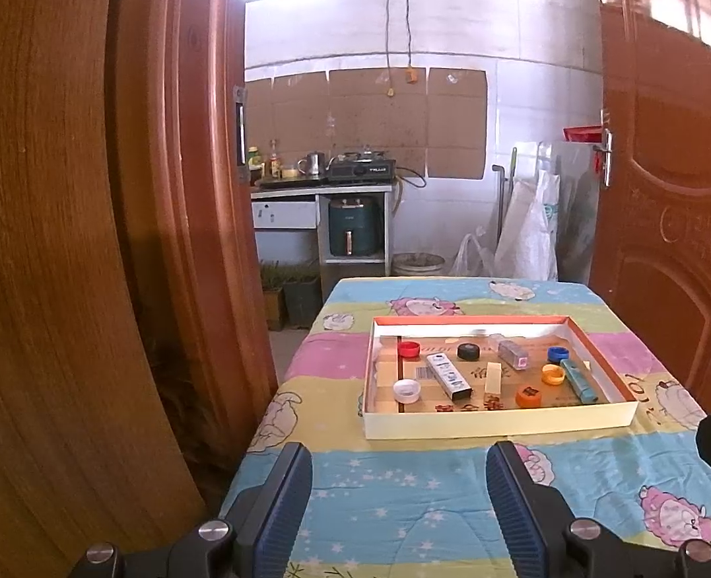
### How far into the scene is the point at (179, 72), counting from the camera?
Roughly 27.2 cm

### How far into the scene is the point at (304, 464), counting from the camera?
Roughly 10.9 cm

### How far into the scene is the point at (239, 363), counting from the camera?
Roughly 40.2 cm

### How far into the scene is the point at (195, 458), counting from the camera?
Roughly 31.0 cm

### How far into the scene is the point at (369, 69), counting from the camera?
Roughly 208.7 cm

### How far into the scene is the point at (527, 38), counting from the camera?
Roughly 188.6 cm

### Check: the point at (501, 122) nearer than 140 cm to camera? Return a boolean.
False

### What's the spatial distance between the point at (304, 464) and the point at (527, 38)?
Roughly 254.5 cm

